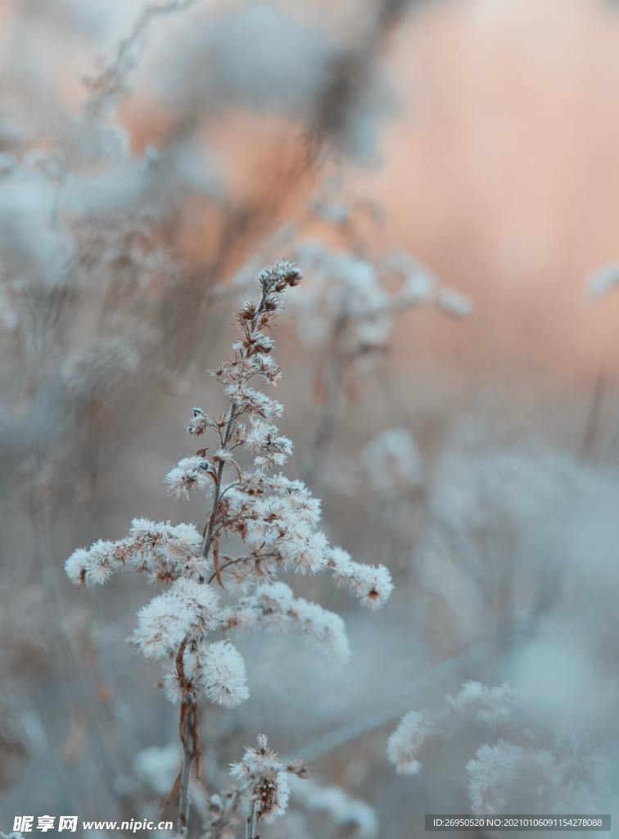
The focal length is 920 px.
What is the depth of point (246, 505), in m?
0.210
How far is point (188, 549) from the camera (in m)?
0.208
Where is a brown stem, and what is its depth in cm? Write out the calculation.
Pixel: (188, 698)
Edges: (180, 832), (264, 295)
Span in pixels = sqrt((264 - 180)**2 + (832 - 295)**2) = 544 px
Real span ~ 12.0 cm
Distance from the camera = focal length * real span / span in pixels = 920 * 12.0 / 544 = 20.3 cm
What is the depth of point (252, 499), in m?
0.210
